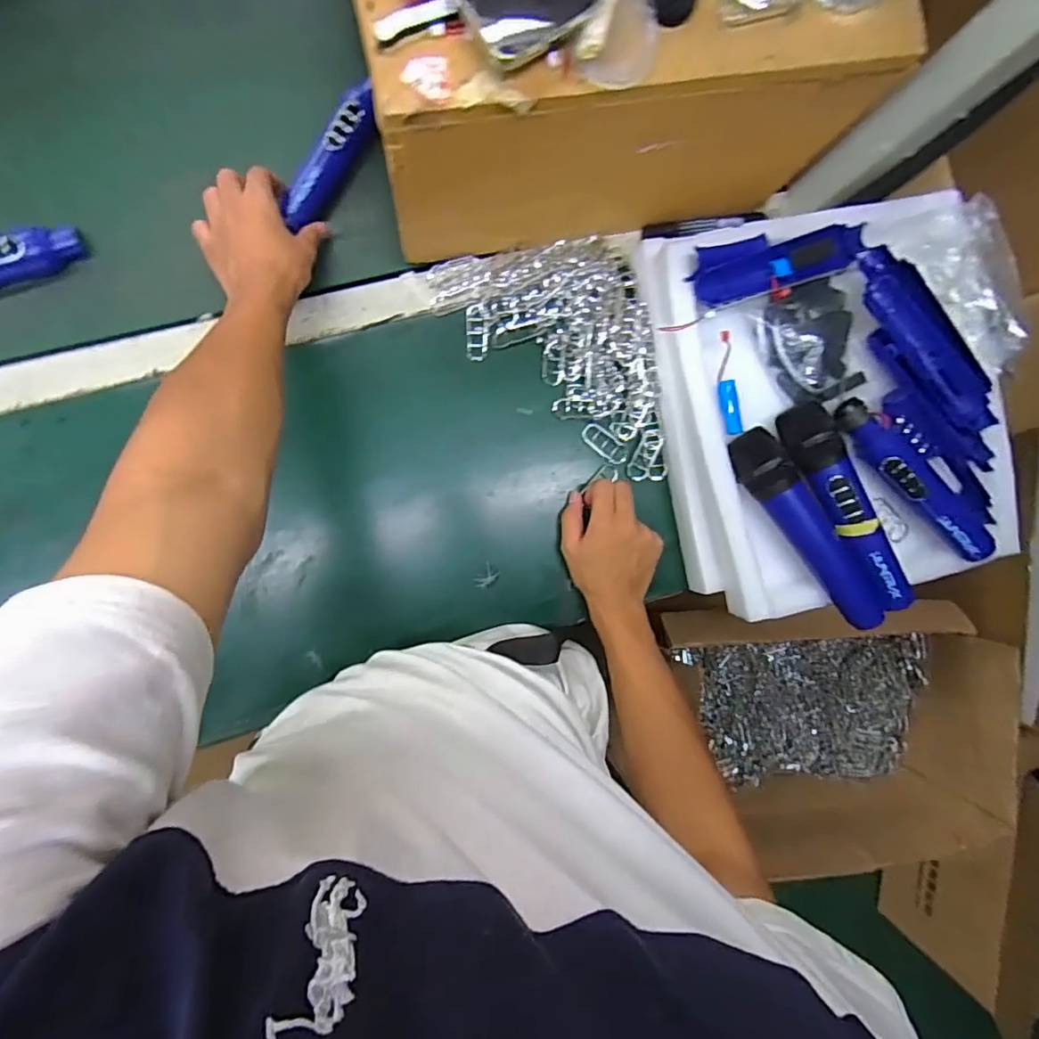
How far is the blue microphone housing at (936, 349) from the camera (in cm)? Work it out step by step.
Edge pixels: (866, 249), (986, 428)
Real size across the view: about 19.6 cm
Size in the image = sqrt((986 - 866)^2 + (428 - 249)^2) = 216 px
Focal length: about 540 px
Distance = focal length * real size / size in the image = 540 * 19.6 / 216 = 49.0 cm
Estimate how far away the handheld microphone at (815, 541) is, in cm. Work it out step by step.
Edge pixels: (740, 435), (870, 630)
Real size across the view: about 21.0 cm
Size in the image = sqrt((870 - 740)^2 + (630 - 435)^2) = 234 px
Distance = focal length * real size / size in the image = 540 * 21.0 / 234 = 48.5 cm
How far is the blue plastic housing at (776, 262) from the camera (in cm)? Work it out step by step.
Edge pixels: (688, 281), (863, 249)
Real size across the view: about 16.0 cm
Size in the image = sqrt((863 - 688)^2 + (281 - 249)^2) = 178 px
Distance = focal length * real size / size in the image = 540 * 16.0 / 178 = 48.5 cm
